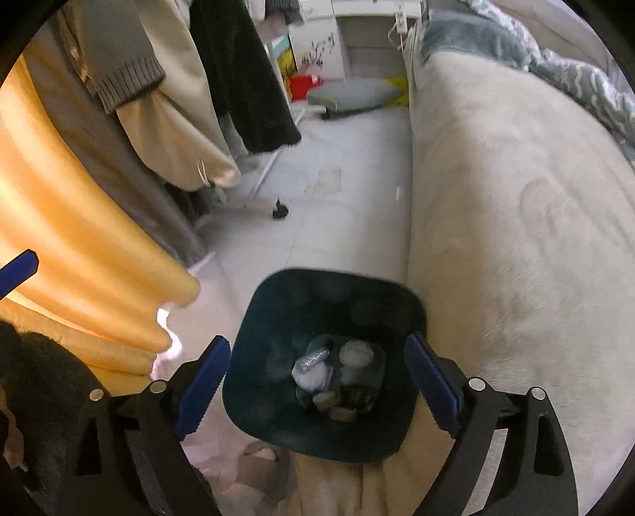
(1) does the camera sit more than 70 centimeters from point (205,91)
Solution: No.
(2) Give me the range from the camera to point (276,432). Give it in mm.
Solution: 256 millimeters.
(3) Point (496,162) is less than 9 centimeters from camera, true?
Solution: No.
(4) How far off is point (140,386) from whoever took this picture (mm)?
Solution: 421 millimeters.
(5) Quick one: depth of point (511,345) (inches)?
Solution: 4.2 inches.
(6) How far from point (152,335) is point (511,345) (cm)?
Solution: 71.3 centimeters.
